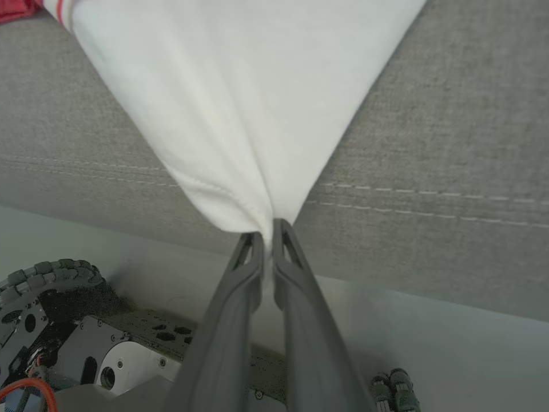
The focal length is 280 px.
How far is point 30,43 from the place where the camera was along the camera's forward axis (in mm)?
133

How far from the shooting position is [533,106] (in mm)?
75

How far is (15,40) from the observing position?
138mm

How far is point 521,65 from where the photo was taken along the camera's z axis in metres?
0.07

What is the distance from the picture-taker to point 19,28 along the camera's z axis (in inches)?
5.38

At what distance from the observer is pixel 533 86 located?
7.3cm
